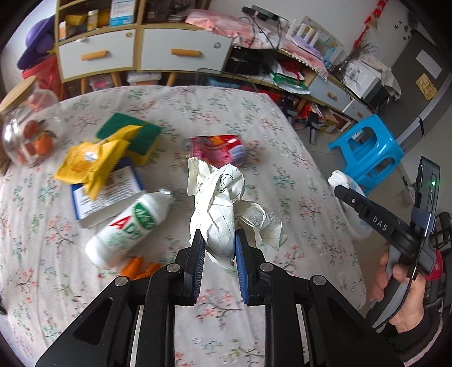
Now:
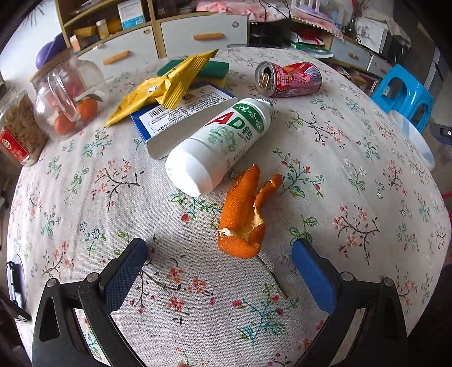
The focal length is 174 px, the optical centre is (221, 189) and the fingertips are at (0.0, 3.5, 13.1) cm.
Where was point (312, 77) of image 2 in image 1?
[234, 160]
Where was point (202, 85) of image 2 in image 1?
[123, 166]
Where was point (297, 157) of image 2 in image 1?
[182, 244]
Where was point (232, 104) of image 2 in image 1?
[136, 200]
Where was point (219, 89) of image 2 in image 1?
[135, 175]
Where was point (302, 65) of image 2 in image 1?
[233, 140]
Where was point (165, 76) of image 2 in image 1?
[99, 145]
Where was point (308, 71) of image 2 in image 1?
[234, 151]
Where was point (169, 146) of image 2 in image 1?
[93, 222]
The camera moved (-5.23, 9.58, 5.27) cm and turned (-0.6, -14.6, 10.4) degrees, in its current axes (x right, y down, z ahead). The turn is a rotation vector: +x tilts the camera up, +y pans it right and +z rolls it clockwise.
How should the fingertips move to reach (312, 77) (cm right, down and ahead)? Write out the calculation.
Same point in image 1: (234, 160)
Lens distortion: too large to triangulate
Depth ≈ 16.8 cm
Right of the camera ≈ 11.9 cm
Down from the camera ≈ -14.6 cm
From the fingertips = (right, down, depth) - fingertips = (11.9, -14.6, 16.8) - (0.0, 3.5, 13.1) = (11.9, -18.1, 3.7) cm
Would the fingertips close on that exact spot? no
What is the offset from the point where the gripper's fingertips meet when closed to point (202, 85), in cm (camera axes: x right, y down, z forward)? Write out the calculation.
Same point in image 1: (123, 166)
Lens distortion: too large to triangulate
Depth ≈ 15.9 cm
Right of the camera ≈ -2.0 cm
Down from the camera ≈ -10.9 cm
From the fingertips = (right, down, depth) - fingertips = (-2.0, -10.9, 15.9) - (0.0, 3.5, 13.1) = (-2.0, -14.4, 2.8) cm
Would the fingertips close on that exact spot? no
